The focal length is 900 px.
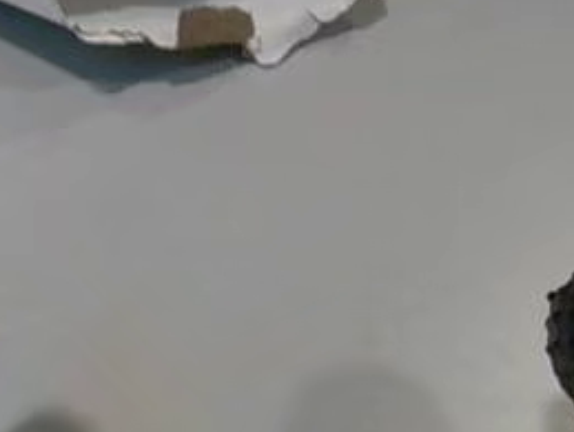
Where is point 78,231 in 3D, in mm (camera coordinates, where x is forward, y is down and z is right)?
(162, 3, -38)

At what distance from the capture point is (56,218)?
0.540 feet

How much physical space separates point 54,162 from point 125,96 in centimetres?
2.8

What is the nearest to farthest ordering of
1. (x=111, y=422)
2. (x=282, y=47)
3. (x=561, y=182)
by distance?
(x=111, y=422) → (x=561, y=182) → (x=282, y=47)

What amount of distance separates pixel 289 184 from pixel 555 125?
5.7 cm

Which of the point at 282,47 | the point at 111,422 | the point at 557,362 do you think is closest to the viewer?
the point at 557,362

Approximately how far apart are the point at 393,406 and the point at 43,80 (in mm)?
118

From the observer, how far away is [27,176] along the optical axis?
0.175m

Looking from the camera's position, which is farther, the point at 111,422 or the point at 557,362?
the point at 111,422

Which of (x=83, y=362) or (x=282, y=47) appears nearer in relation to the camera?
(x=83, y=362)

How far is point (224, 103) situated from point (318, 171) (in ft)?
0.106

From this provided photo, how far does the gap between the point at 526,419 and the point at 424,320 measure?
0.075 feet

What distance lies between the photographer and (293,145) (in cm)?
18.3

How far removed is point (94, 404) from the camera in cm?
13.0

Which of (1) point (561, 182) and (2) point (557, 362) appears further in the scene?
(1) point (561, 182)

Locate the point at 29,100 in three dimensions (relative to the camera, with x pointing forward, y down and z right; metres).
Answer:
(0.197, -0.026, -0.058)

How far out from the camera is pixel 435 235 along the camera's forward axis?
0.160m

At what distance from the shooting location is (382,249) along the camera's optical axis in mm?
157

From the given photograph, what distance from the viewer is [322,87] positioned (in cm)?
19.9

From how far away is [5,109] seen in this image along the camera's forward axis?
194 millimetres

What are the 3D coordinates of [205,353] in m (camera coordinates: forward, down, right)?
(0.138, 0.021, -0.013)

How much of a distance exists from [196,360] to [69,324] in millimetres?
22

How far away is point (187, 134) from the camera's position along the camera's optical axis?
18.6 cm
